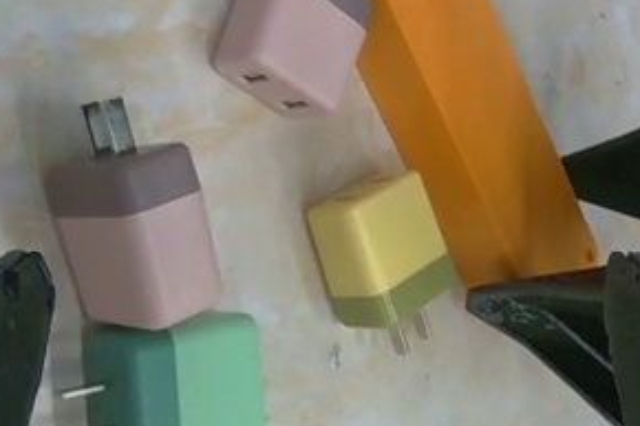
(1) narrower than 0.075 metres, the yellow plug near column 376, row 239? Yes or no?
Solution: yes
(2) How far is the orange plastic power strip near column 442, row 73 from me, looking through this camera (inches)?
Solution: 13.4 inches
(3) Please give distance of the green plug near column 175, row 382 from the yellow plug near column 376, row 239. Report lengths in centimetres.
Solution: 8.8 centimetres
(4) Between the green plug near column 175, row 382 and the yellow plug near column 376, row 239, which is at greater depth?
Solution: the yellow plug
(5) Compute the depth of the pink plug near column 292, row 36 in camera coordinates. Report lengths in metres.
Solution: 0.302 metres
